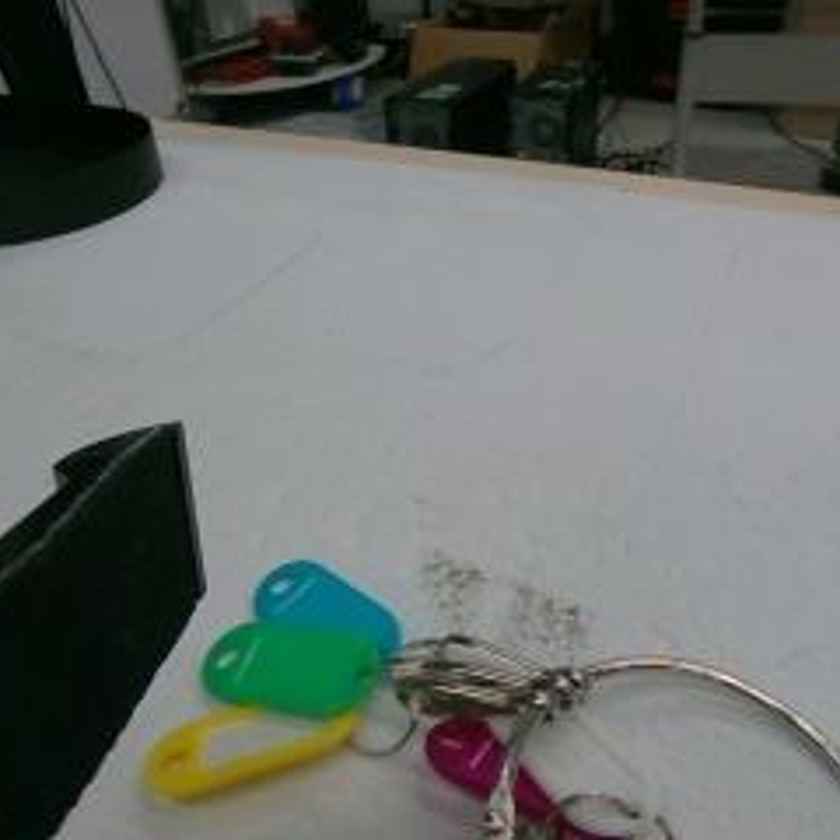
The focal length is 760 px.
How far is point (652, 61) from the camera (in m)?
2.564
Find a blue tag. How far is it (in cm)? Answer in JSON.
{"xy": [302, 596], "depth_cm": 20.5}
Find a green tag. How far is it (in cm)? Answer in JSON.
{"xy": [299, 670], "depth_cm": 18.4}
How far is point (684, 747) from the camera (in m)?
0.171
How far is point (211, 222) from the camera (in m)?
0.422
